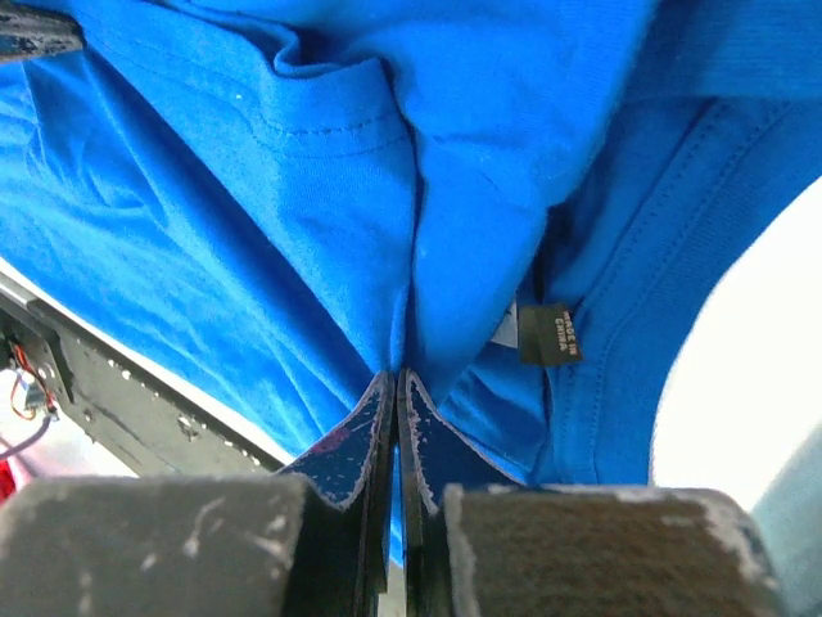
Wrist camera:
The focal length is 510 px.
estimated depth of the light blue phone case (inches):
not found
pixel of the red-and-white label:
not in this picture
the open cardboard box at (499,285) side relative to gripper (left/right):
not in this picture
the small dark label from gripper fingertips (inches):
2.0
